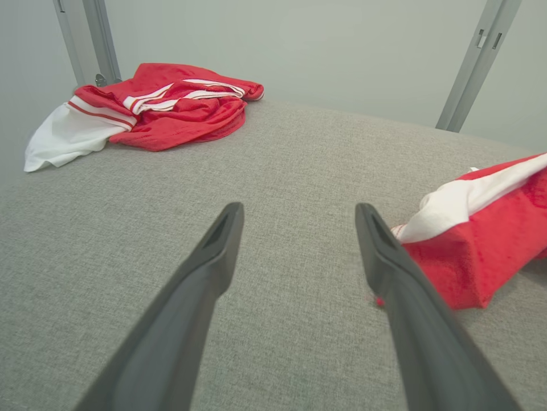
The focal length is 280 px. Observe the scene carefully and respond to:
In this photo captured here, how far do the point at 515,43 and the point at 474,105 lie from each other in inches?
6.16

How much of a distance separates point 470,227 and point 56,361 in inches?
10.18

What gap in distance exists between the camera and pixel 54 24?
657 mm

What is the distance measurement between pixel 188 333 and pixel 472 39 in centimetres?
82.2

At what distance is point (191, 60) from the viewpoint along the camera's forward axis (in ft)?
2.565

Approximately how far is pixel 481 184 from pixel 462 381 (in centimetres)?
17.8

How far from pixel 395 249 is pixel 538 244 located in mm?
156

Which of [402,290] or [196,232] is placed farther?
[196,232]

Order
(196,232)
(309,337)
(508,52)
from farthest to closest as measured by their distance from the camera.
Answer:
(508,52) > (196,232) > (309,337)

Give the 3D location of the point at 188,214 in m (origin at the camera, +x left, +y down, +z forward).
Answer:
(0.072, 0.007, 0.244)

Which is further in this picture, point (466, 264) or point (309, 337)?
point (309, 337)

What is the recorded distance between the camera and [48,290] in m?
0.195

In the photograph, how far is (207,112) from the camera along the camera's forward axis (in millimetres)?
354

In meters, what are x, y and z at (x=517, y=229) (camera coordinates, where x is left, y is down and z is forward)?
(-0.158, 0.016, 0.168)

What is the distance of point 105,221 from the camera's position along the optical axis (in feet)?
0.780

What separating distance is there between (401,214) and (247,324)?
16.6cm

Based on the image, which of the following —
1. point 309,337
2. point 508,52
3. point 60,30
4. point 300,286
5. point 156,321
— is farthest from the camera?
point 60,30

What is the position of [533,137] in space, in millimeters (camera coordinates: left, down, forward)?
(-697, -181, 680)

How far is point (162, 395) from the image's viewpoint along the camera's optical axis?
55mm

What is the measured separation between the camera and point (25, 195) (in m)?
0.265

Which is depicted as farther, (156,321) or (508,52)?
(508,52)

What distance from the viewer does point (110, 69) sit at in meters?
0.844

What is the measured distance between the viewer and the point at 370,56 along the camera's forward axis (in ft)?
2.182
